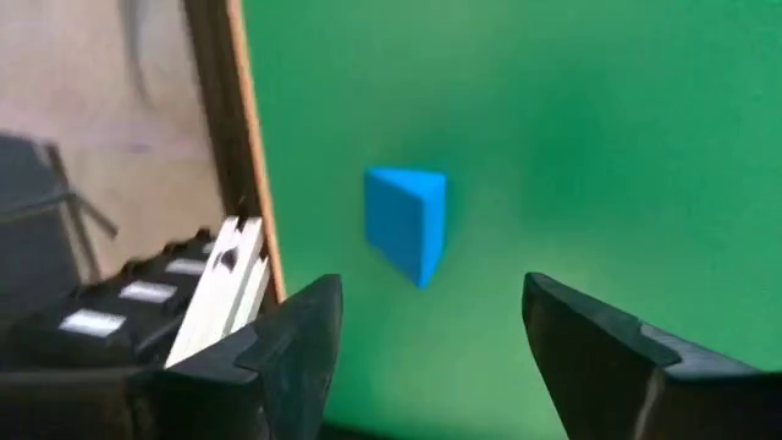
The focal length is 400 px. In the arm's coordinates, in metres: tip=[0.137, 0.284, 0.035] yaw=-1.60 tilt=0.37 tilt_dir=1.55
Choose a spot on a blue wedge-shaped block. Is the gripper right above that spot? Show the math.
Blue wedge-shaped block: pixel (406, 223)
Going straight down, the gripper lands at: (467, 239)
Gap right in the image: about -0.016 m
Gap up in the image: about 0.010 m
Image right, in the arm's axes = (cos(yaw), sin(yaw)) = (cos(-1.60), sin(-1.60)) = (-0.029, -1.000)
Image up, in the arm's axes = (-sin(yaw), cos(yaw)) = (1.000, -0.029)
Move = gap right * image right + gap up * image up = -0.016 * (-0.029, -1.000) + 0.010 * (1.000, -0.029) = (0.010, 0.016) m
Target = tip + move = (0.137, 0.284) + (0.010, 0.016) = (0.147, 0.300) m
Length of the move = sqrt(0.010^2 + 0.016^2) = 0.019 m
Lined up (within 0.02 m)? 0.019 < 0.02, so yes
